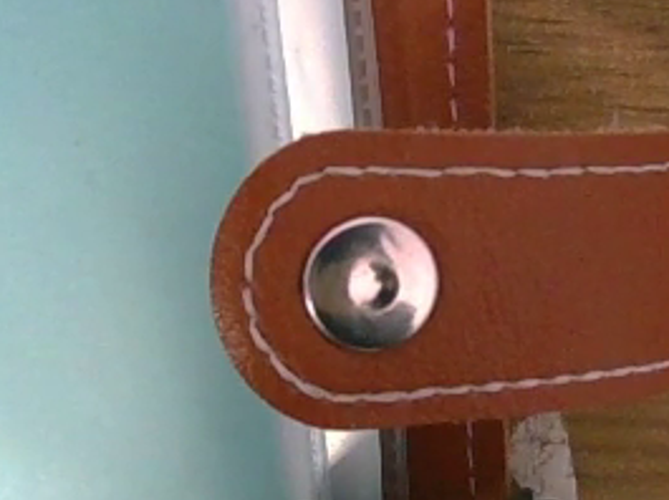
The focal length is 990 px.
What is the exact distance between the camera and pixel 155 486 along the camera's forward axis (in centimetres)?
10.0

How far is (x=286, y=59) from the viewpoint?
0.091 metres

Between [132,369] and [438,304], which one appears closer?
[438,304]

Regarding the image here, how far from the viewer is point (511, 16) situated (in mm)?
88

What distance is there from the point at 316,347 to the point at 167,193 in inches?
1.16

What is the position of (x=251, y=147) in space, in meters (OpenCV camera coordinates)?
(-0.008, -0.009, 0.092)

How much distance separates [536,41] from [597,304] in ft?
0.086

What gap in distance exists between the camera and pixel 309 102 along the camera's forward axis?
0.297ft

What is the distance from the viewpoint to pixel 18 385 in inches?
3.97

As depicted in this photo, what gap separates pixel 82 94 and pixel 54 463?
3.7 cm

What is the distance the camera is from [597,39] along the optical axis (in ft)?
0.285

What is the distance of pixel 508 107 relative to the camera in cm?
9.0

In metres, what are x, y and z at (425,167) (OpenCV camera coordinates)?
(0.007, -0.006, 0.073)

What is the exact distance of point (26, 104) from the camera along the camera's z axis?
0.096 m

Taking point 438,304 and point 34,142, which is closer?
point 438,304

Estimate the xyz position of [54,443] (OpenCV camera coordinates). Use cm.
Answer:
(-2.8, 1.9, 10.1)

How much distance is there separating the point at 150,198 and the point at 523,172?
38mm

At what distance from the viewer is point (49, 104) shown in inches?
3.76
